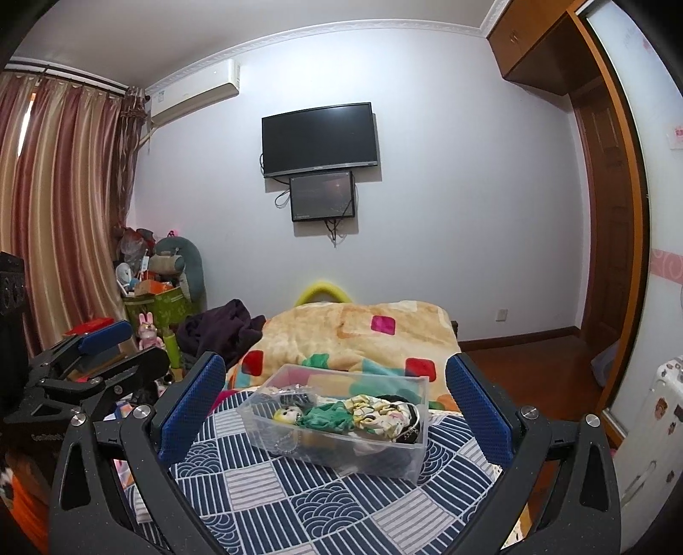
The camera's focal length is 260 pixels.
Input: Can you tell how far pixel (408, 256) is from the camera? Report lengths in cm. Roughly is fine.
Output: ~163 centimeters
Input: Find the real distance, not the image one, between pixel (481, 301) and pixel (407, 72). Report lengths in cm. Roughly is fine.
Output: ~169 centimeters
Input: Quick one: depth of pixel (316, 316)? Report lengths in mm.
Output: ~962 millimeters
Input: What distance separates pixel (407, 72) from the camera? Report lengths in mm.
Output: ~1336 millimeters
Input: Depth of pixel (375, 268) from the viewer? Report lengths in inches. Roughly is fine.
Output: ~66 inches
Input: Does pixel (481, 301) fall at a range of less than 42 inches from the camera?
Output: Nope
